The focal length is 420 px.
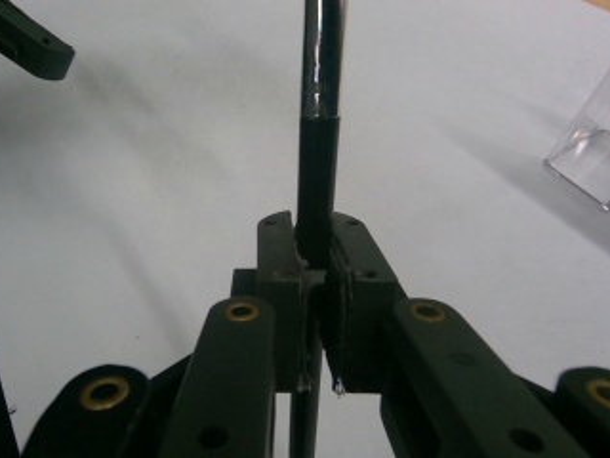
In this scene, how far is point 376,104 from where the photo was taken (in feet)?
0.972

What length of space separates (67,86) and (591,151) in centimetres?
34.8

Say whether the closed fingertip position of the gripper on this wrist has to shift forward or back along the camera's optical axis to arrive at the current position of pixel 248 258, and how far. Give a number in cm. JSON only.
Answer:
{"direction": "forward", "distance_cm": 11.0}

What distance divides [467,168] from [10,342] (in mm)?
272

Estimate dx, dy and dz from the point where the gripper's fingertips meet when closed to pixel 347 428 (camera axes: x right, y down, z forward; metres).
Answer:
(0.019, 0.078, 0.065)

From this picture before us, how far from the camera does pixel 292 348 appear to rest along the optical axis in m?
0.078

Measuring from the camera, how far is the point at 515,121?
29.0cm

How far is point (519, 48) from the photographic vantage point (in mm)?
337

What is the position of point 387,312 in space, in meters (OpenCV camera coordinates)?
(0.015, 0.015, 0.076)

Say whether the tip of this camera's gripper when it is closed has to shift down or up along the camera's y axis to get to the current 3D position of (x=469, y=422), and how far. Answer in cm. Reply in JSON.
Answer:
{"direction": "down", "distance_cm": 1.6}

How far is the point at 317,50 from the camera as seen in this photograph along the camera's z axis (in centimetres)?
7.7

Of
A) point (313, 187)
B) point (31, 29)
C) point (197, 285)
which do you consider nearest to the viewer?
point (313, 187)

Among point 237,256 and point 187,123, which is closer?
point 237,256

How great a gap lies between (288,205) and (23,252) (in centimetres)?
15.3

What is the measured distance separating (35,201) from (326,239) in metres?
0.225

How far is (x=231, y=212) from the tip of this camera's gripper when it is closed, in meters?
0.134

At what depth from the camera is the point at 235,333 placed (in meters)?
0.066

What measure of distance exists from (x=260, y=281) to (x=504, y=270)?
0.609 ft

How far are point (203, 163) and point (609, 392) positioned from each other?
0.236 m

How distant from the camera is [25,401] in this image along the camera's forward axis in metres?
0.176

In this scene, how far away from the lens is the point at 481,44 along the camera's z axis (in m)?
0.339

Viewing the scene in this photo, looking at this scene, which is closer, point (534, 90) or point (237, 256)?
point (237, 256)

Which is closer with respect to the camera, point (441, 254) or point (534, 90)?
point (441, 254)

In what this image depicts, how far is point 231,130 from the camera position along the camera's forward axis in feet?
0.911

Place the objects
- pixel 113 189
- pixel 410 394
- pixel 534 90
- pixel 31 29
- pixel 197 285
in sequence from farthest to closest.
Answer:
pixel 534 90
pixel 113 189
pixel 197 285
pixel 31 29
pixel 410 394

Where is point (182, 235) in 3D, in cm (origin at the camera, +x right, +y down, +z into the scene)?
(-7.0, 0.4, 22.9)

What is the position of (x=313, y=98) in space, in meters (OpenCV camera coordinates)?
(0.002, -0.025, 0.081)
